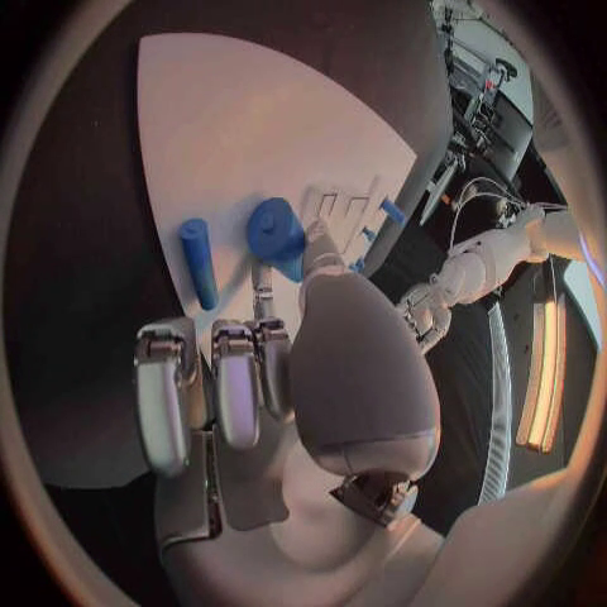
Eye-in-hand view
Looking at this photo, what's the depth of the blue cylinder seen at (192, 233)? A rough figure will do. ~7 cm
